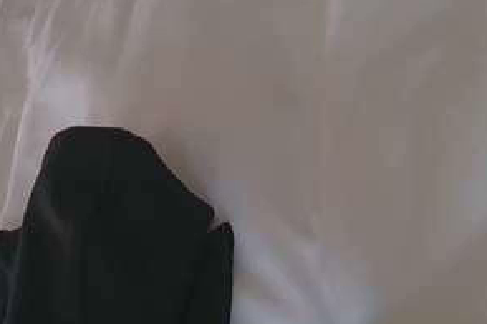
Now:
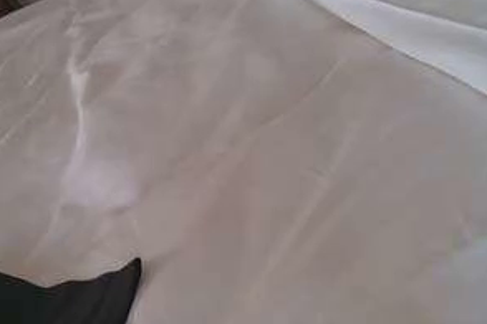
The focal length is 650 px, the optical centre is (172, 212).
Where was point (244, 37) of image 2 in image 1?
out of view
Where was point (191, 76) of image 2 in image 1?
out of view
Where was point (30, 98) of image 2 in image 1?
out of view
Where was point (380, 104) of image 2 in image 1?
out of view
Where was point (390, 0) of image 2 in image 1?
out of view
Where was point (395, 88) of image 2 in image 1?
out of view
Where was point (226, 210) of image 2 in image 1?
out of view
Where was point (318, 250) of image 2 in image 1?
out of view
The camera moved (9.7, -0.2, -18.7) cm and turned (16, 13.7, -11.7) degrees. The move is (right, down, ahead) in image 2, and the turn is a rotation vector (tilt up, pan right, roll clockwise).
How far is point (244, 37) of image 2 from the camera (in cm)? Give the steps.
In image 1: out of view, so can't triangulate
Depth ≈ 52.5 cm
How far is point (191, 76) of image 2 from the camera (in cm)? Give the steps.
In image 1: out of view, so can't triangulate
Depth ≈ 52.2 cm
